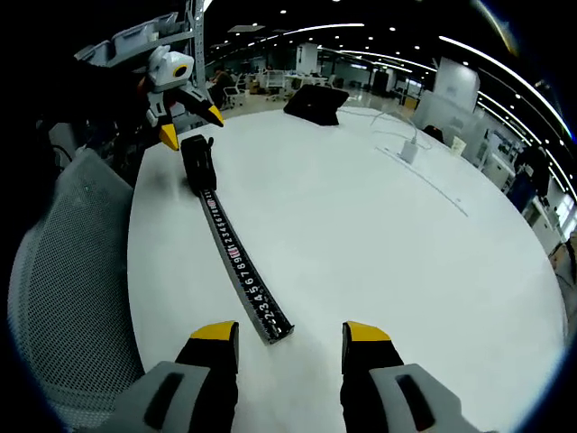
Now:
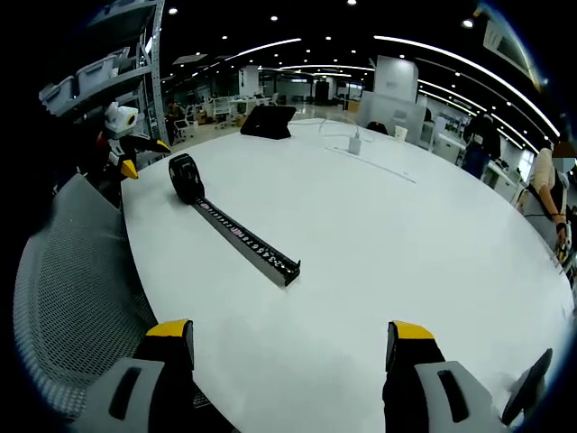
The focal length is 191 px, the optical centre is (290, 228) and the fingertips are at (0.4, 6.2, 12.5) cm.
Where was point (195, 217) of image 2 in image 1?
[198, 214]
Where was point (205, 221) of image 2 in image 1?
[206, 222]
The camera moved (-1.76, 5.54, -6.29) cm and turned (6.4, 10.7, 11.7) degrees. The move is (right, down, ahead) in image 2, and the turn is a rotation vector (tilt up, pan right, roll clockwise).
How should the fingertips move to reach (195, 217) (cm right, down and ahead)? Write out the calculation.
Match in image 1: (198, 214)
Lens distortion: small
Without the rotation = (198, 214) rotated by (-6.4, -10.7, -11.7) degrees = (150, 260)
Disparity in x = 150 - 195 = -45 px
Pixels from centre = 150 - 290 = -140 px
Depth = (focal length × move right - pixels from centre × move ahead) / disparity = (191 × (-1.76) - (-140) × (-6.29)) / (-45) = (-336.16 - 880.6) / (-45) = -1216.76 / (-45) = 27.0 cm
Right of the camera ≈ -14.7 cm
Down from the camera ≈ -1.7 cm
Offset = (right, down, depth) - fingertips = (-14.7, -1.7, 27.0) - (0.4, 6.2, 12.5) = (-15.1, -7.9, 14.5) cm
If I closed now, would that point be between the fingertips? no
